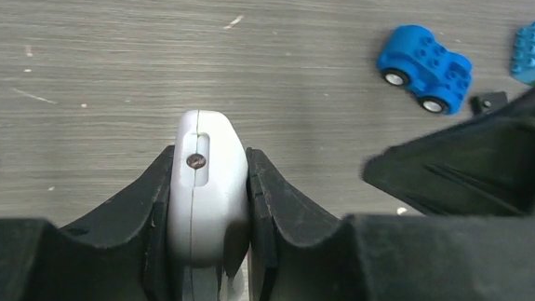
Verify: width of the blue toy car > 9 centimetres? no
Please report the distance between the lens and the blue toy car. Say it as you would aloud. thirty-eight centimetres
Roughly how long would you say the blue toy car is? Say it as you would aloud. ten centimetres
